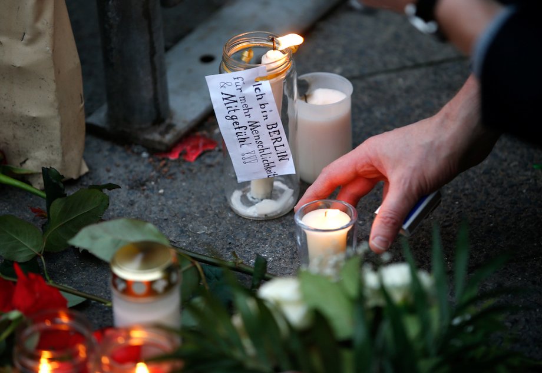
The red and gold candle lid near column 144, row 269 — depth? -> Approximately 80.5 centimetres.
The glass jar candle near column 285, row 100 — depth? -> Approximately 107.9 centimetres.
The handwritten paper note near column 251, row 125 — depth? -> Approximately 104.0 centimetres.
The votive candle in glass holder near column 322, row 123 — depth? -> Approximately 111.7 centimetres.
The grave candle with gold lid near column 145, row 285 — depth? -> Approximately 80.5 centimetres.
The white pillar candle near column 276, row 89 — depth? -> Approximately 104.2 centimetres.
